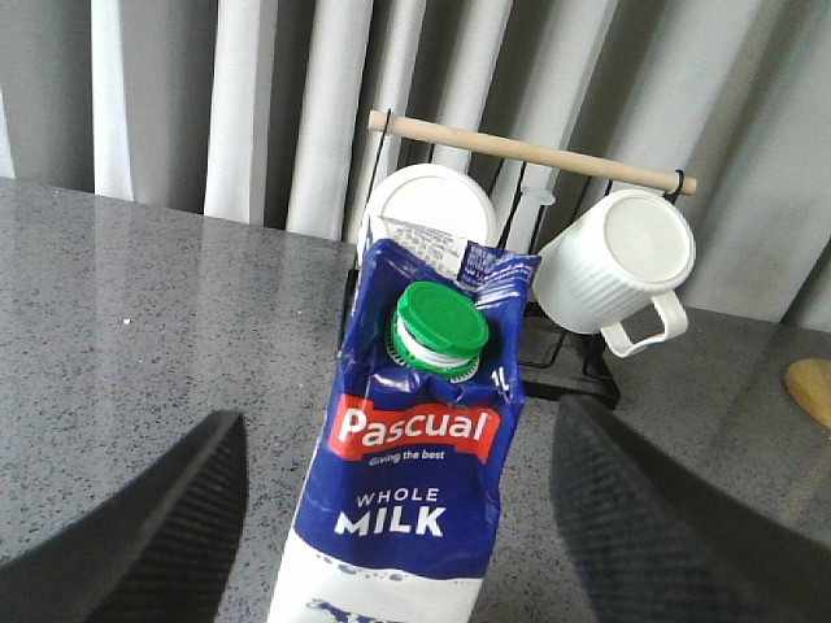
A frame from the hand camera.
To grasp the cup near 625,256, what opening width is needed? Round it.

roughly 11 cm

